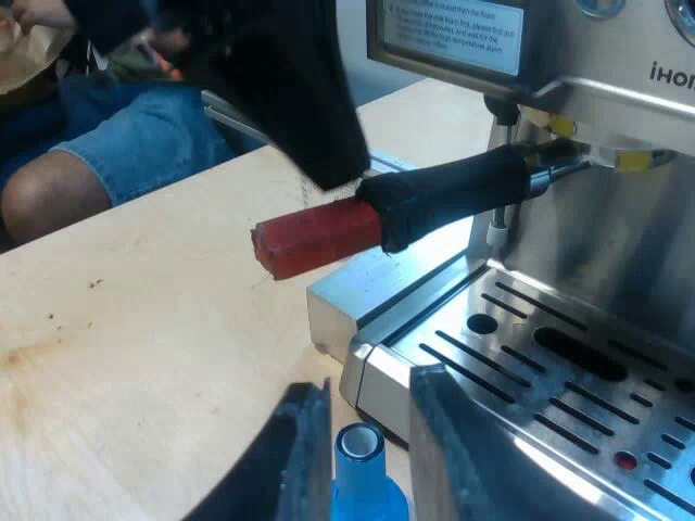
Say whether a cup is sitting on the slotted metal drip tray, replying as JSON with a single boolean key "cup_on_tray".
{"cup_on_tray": false}
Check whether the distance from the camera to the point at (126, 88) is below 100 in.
Yes
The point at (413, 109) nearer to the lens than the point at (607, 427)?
No
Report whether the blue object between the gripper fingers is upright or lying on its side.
Upright
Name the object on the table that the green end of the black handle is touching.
The end of the black handle is red, not green, and it isn't touching any object on the table.
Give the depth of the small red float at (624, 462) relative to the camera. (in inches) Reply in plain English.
I'd estimate 13.0 in.
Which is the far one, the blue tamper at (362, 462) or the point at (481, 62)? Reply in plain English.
That's the blue tamper at (362, 462).
